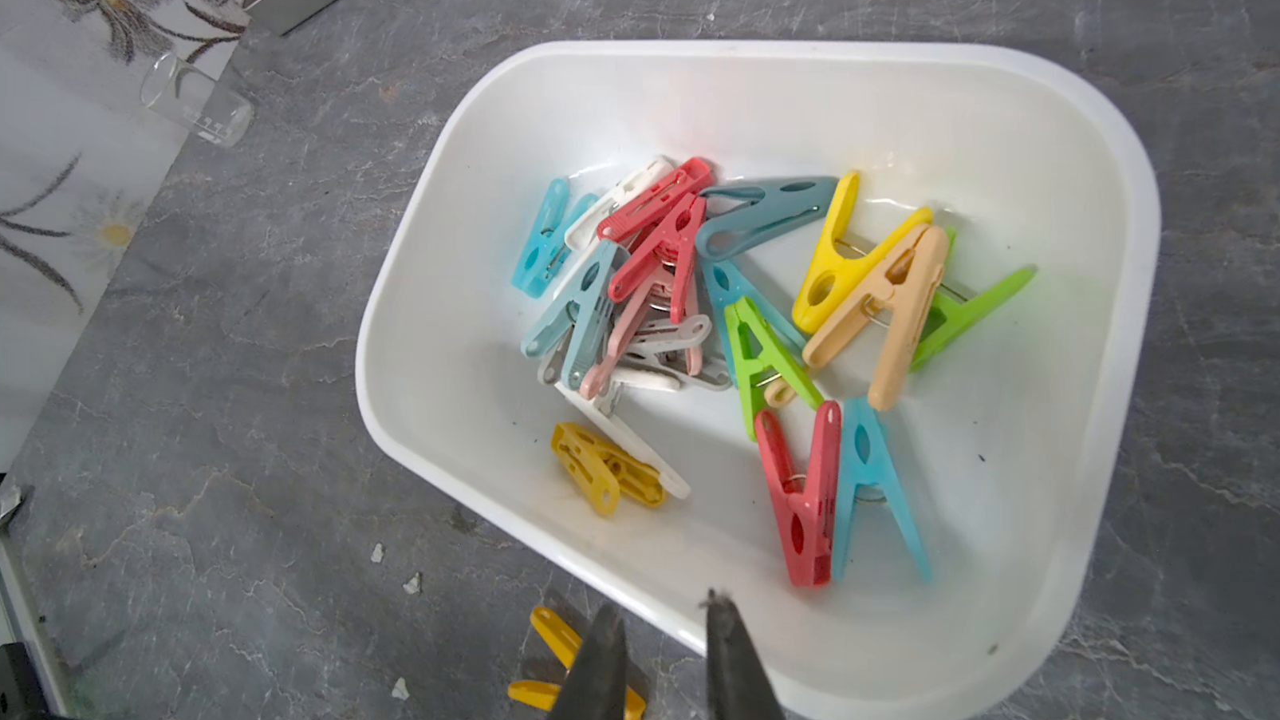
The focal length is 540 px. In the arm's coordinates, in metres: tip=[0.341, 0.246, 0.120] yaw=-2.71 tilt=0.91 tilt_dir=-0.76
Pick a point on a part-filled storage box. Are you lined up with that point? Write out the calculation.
Part-filled storage box: pixel (1019, 132)
Where the gripper would land, going straight down: (778, 600)
Offset right in the image ≈ 0.083 m
Offset up in the image ≈ 0.115 m
Image right, in the arm's axes = (cos(yaw), sin(yaw)) = (cos(-2.71), sin(-2.71)) = (-0.908, -0.418)
Image up, in the arm's axes = (-sin(yaw), cos(yaw)) = (0.418, -0.908)
Move = offset right × image right + offset up × image up = 0.083 × (-0.908, -0.418) + 0.115 × (0.418, -0.908) = (-0.027, -0.139) m
Target = tip + move = (0.341, 0.246) + (-0.027, -0.139) = (0.314, 0.107) m
Distance to move = √((-0.027)² + (-0.139)²) = 0.142 m
Lined up (within 0.02 m)? 0.142 ≥ 0.02, so no
